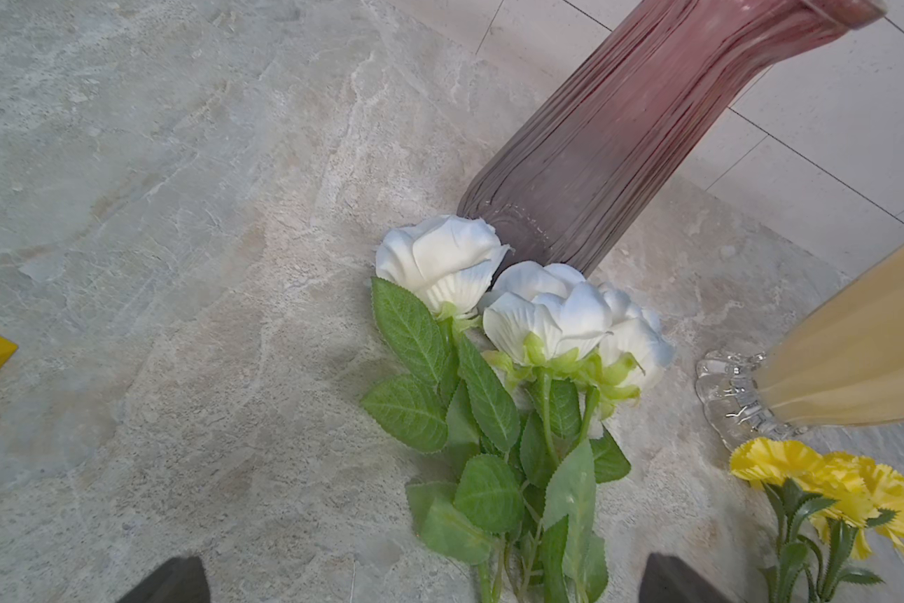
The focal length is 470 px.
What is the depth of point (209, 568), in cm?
18.7
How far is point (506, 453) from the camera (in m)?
0.25
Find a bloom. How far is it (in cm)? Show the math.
Position in the image: (442, 256)
Edge pixels: (399, 227), (488, 286)
Size in the image = √((488 - 399)² + (286 - 227)²) = 107 px
True size ≈ 5.7 cm
Distance = focal length × true size / size in the image = 470 × 5.7 / 107 = 25.0 cm
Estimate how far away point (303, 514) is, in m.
0.21
